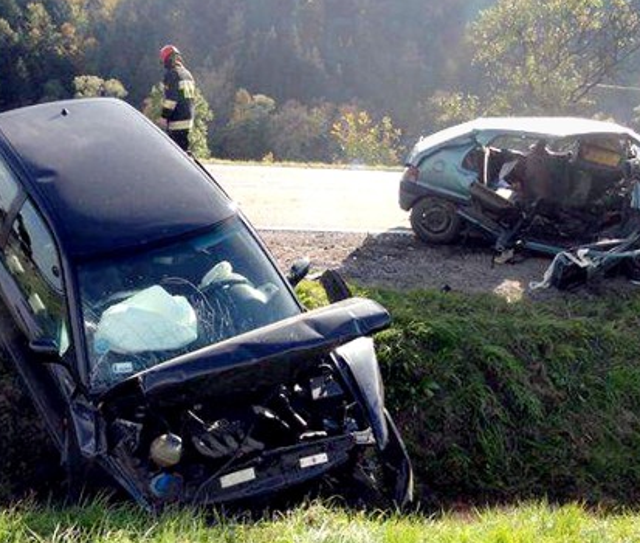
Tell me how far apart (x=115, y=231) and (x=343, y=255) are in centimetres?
414

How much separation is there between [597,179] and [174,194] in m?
5.14

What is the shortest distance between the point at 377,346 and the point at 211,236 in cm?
213

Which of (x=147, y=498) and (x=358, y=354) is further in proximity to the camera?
(x=358, y=354)

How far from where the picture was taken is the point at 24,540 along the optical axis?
353cm

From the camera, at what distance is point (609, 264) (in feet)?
25.3

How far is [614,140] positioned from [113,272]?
18.9 ft

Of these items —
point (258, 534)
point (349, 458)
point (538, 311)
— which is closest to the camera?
point (258, 534)

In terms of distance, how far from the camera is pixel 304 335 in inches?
168

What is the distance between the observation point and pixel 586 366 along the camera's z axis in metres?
6.99

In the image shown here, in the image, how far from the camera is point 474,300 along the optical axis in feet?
24.9

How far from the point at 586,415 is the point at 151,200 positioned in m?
4.12

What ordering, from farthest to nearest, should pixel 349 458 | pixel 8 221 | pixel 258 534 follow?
pixel 8 221 → pixel 349 458 → pixel 258 534

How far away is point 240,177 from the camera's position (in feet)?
43.9

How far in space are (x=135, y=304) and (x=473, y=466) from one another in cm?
318

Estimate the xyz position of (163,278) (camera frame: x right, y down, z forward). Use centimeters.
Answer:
(-96, 4, 486)

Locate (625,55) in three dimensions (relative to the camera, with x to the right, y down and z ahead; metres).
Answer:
(15.87, -11.23, 40.94)

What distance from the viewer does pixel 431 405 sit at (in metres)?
6.55

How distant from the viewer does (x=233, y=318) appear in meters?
4.82

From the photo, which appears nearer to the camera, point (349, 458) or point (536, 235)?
point (349, 458)

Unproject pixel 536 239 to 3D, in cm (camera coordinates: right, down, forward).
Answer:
(239, -35, 866)

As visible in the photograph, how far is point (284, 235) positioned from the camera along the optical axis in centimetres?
936

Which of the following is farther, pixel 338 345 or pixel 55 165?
pixel 55 165
